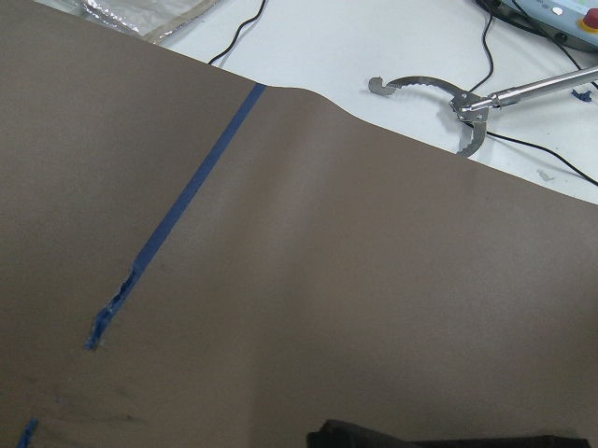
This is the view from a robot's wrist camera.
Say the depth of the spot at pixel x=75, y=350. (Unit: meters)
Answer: 0.261
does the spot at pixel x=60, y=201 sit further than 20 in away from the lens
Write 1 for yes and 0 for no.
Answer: 0
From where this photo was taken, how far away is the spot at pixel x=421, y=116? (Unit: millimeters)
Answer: 539
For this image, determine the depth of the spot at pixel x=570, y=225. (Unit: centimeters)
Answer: 34.7
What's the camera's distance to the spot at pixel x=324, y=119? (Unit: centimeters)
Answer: 37.8
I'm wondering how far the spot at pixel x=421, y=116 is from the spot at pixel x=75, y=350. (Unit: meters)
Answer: 0.452
